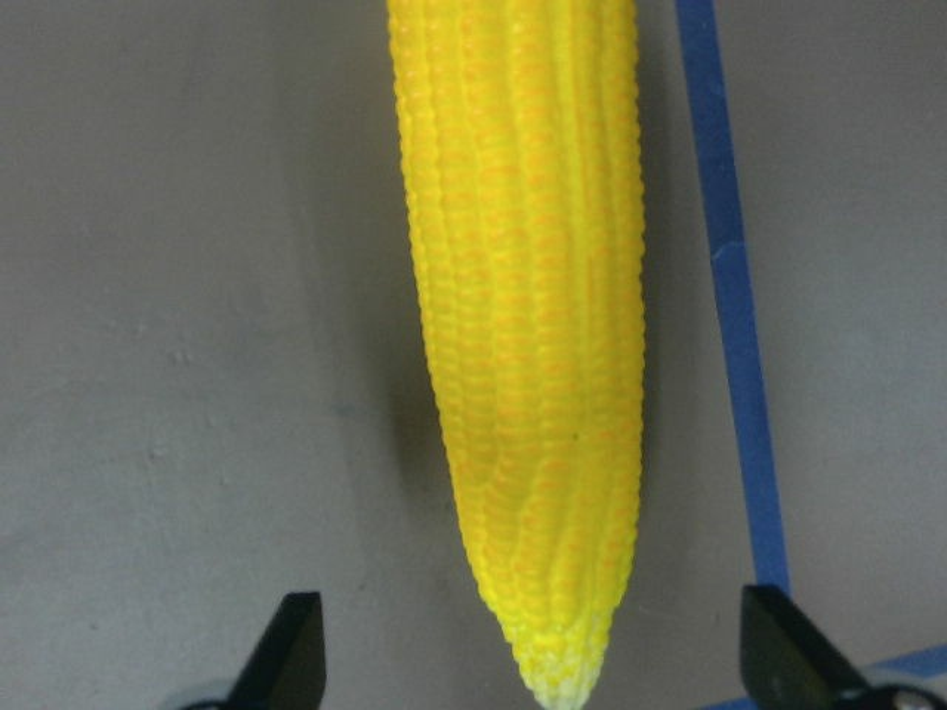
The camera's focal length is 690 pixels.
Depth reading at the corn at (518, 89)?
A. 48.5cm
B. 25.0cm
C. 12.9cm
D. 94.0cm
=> C
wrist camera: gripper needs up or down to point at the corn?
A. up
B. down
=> A
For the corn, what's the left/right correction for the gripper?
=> 0.4cm to the left
